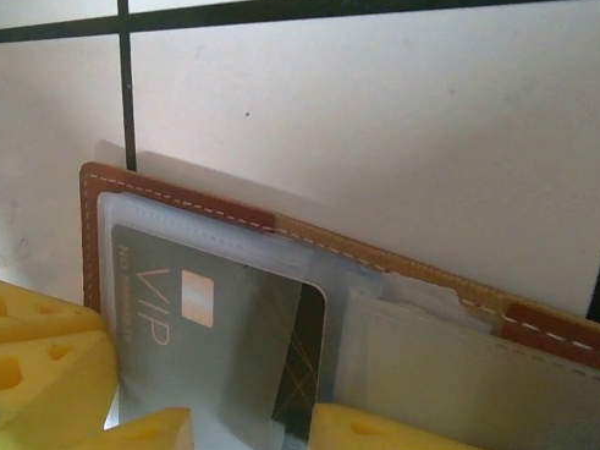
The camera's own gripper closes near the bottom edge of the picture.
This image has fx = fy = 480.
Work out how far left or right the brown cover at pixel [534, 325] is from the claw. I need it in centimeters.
right 4.0

